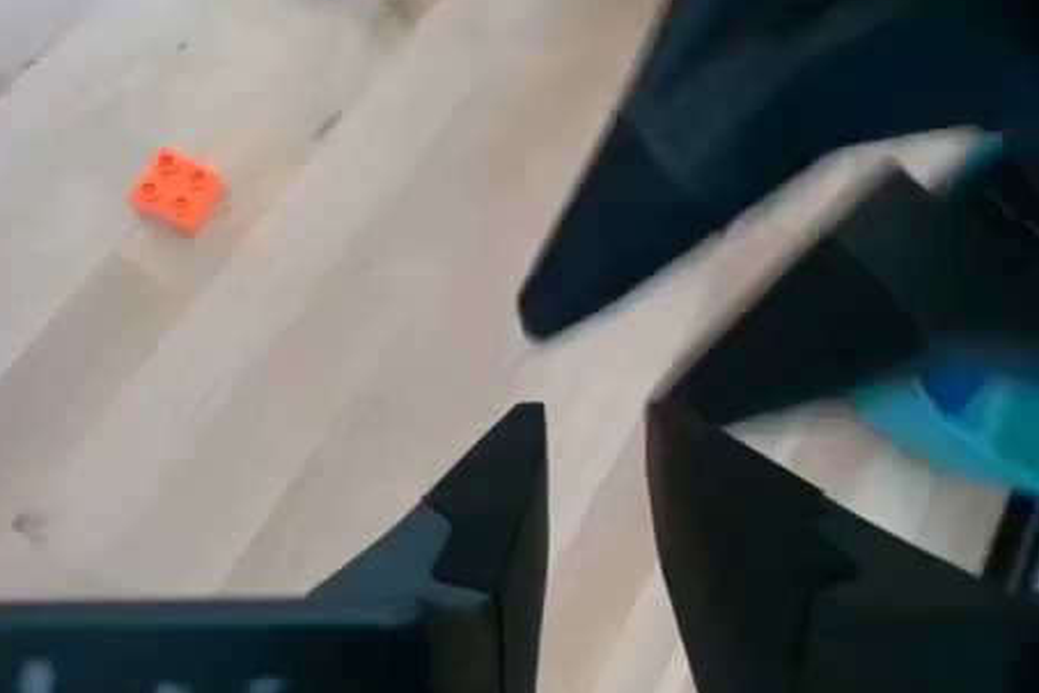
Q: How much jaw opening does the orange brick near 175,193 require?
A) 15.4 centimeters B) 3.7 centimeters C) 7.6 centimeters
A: B
